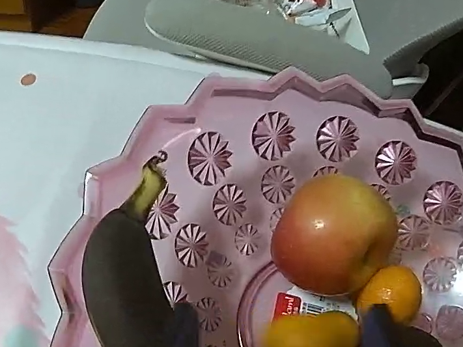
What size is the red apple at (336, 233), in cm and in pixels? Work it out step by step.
True size: about 6.4 cm
Opposite edges: (307, 290), (363, 182)
Size in pixels = sqrt((363 - 307)^2 + (290 - 182)^2) = 122 px
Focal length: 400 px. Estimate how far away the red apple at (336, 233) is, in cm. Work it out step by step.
Depth = focal length * true size / size in pixels = 400 * 6.4 / 122 = 21.0 cm
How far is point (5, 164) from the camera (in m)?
0.220
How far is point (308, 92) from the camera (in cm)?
23.3
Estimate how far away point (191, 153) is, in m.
0.206
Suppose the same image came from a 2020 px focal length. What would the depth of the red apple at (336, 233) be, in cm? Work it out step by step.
Depth = focal length * true size / size in pixels = 2020 * 6.4 / 122 = 106.0 cm
